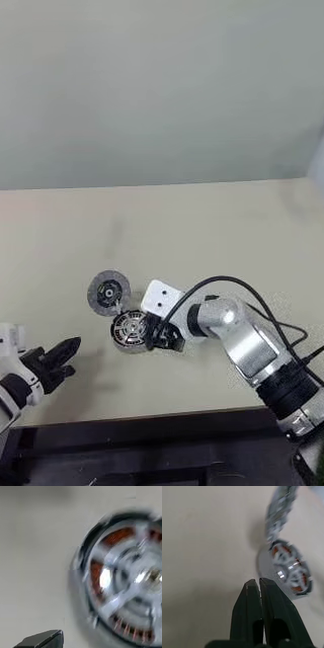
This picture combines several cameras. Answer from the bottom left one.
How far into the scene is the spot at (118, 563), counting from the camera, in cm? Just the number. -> 17.5
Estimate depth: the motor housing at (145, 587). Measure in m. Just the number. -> 0.174
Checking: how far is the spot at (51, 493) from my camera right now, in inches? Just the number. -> 8.2
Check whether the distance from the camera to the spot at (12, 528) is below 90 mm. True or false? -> False
